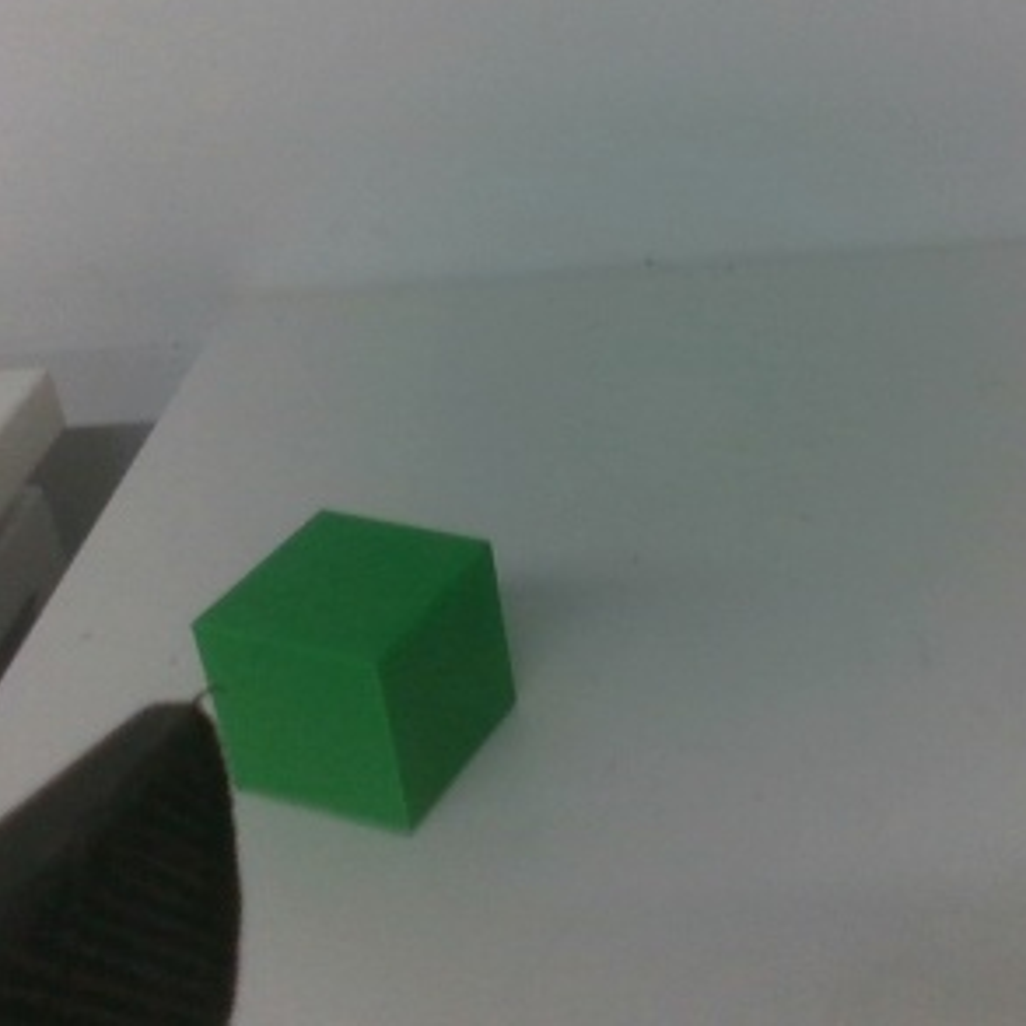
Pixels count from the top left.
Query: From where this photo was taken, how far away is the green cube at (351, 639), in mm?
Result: 367 millimeters
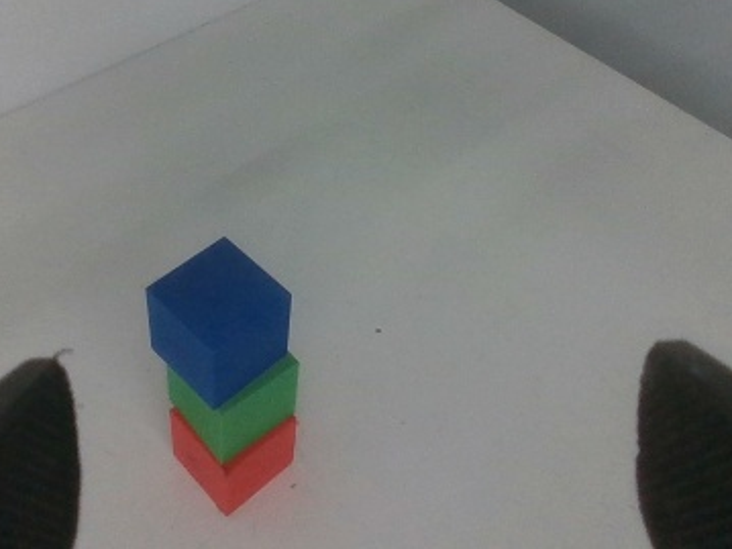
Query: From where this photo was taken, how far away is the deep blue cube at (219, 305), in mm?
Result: 430 millimeters
